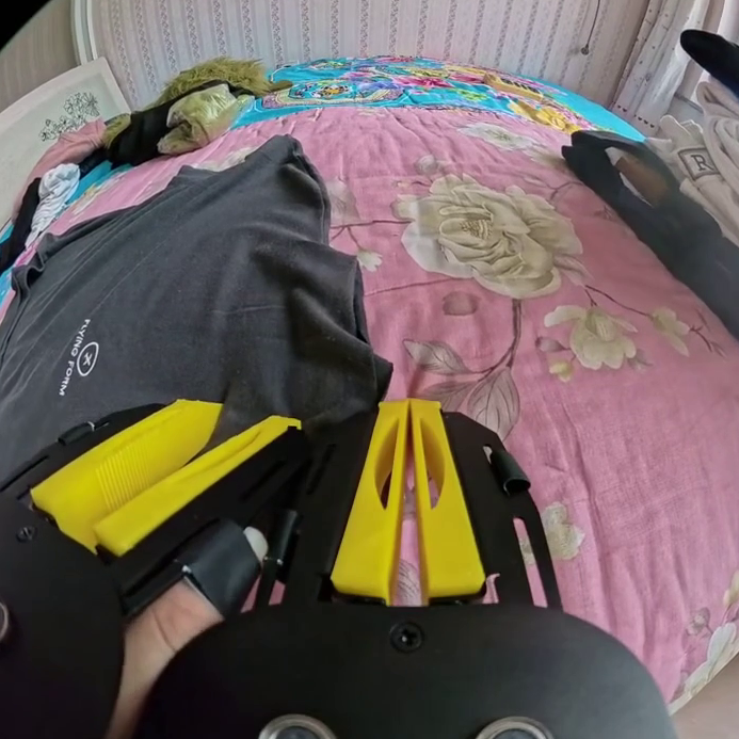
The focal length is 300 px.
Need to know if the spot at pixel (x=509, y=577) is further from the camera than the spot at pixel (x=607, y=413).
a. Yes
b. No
b
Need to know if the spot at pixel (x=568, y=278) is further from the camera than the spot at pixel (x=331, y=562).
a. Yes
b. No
a
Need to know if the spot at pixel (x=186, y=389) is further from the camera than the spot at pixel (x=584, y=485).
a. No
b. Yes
b
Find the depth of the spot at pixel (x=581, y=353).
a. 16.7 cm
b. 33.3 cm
a
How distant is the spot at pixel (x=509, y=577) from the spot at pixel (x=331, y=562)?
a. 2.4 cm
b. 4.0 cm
b
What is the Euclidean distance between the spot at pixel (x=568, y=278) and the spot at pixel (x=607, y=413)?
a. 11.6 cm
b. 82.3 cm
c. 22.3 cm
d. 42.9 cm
a
